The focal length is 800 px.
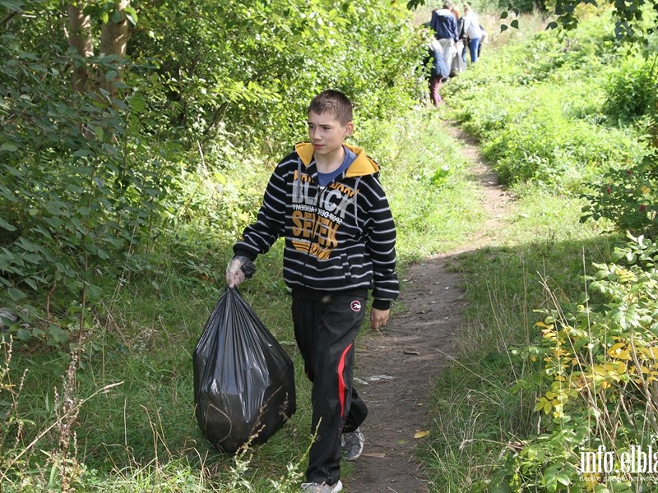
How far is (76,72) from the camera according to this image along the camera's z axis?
6.53 meters

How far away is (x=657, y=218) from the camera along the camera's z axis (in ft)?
16.6

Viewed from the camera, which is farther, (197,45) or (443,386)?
(197,45)

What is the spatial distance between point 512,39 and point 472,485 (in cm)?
2241

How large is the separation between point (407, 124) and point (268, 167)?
11.9 ft

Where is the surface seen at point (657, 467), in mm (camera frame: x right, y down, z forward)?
(1302, 875, 3167)

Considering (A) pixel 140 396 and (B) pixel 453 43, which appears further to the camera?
(B) pixel 453 43

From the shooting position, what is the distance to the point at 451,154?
12.0m

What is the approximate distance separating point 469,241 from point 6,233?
4.62 meters

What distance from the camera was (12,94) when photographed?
415cm

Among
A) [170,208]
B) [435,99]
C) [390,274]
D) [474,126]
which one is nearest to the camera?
[390,274]

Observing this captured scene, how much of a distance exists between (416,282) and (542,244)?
1.32 metres

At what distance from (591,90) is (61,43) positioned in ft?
37.9

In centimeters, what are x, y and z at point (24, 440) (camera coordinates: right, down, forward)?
(-146, 93, 388)

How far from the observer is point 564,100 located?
13946 mm

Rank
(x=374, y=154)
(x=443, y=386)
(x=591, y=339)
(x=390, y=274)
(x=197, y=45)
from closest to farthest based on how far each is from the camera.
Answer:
(x=591, y=339)
(x=390, y=274)
(x=443, y=386)
(x=197, y=45)
(x=374, y=154)

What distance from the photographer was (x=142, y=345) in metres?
5.20

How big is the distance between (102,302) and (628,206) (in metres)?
3.62

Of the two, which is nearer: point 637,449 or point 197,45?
point 637,449

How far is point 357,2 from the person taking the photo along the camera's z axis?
22.5 feet

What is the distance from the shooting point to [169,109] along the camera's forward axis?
8.27m

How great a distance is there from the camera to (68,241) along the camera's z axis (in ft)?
14.8

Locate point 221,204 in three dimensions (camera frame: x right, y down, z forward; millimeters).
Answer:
(-1031, -407, 7737)
